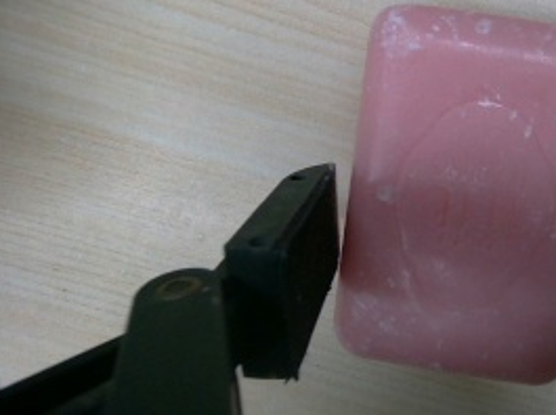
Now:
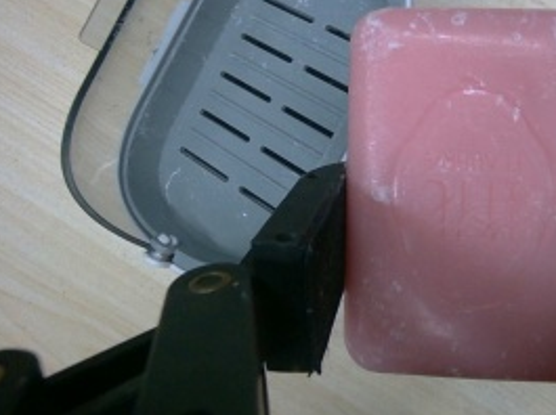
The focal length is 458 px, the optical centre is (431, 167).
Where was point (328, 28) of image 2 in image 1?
out of view
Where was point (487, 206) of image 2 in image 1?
moved
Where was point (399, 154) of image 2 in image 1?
moved
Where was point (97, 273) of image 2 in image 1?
out of view
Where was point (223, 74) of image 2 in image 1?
out of view
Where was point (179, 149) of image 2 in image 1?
out of view
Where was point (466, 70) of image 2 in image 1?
moved
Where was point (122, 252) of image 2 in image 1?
out of view
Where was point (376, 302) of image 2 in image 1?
moved
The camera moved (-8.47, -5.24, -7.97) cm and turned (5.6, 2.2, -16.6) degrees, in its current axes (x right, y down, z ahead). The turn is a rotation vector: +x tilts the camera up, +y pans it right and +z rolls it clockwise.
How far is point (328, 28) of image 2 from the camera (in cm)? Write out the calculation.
In image 1: out of view, so can't triangulate
Depth ≈ 16.6 cm
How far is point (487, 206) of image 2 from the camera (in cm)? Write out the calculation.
In image 1: it moved, so can't triangulate
Depth ≈ 8.1 cm
